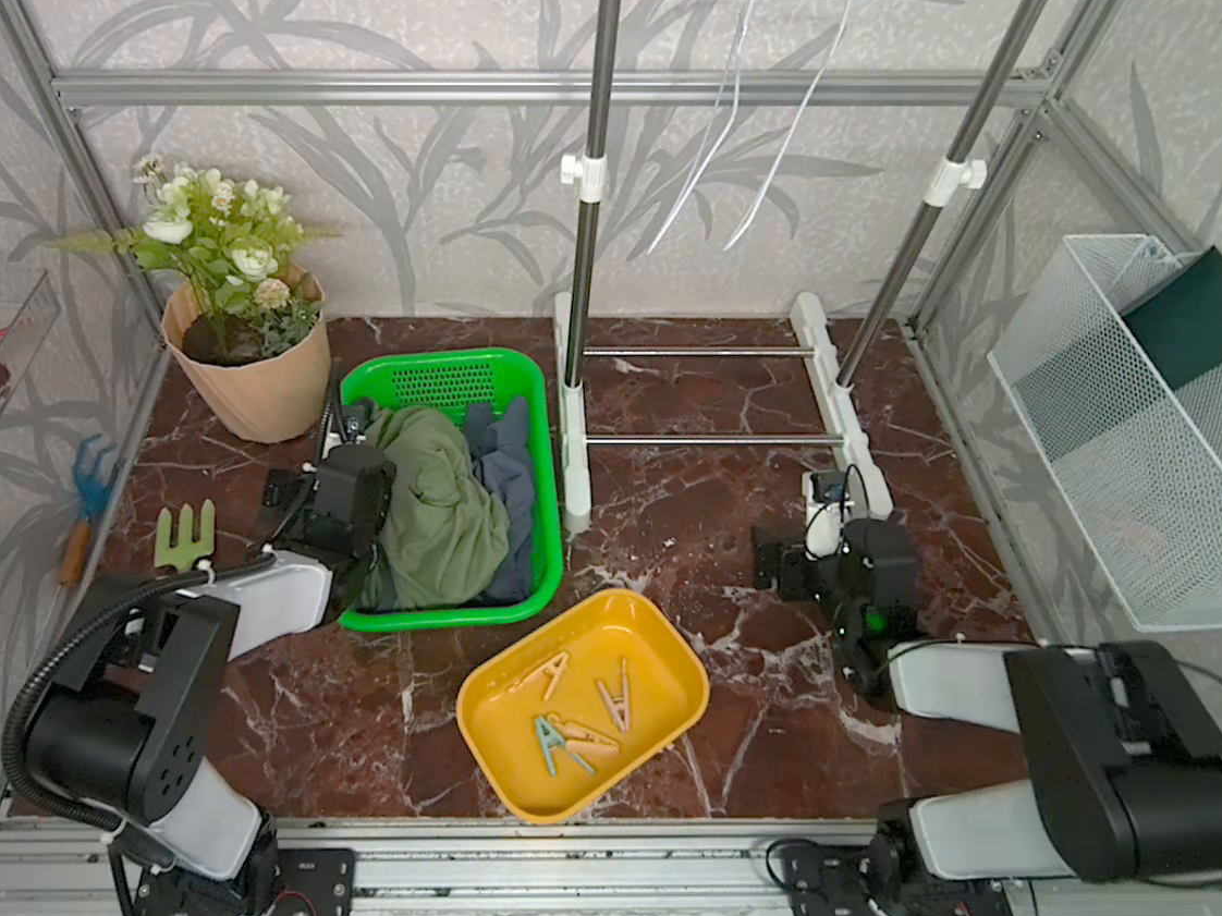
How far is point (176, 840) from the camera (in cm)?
54.8
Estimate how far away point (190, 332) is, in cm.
104.5
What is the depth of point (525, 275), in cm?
121.5
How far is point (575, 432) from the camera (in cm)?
105.2
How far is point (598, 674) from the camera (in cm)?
87.6
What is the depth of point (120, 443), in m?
1.144
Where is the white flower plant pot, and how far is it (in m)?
(242, 295), 0.968 m
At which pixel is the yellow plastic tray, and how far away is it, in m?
(585, 692), 0.864 m
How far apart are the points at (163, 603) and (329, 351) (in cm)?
57.4
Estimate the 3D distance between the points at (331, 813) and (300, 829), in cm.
4.2
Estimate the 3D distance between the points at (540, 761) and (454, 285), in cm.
68.9
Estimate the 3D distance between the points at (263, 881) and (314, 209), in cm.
80.7
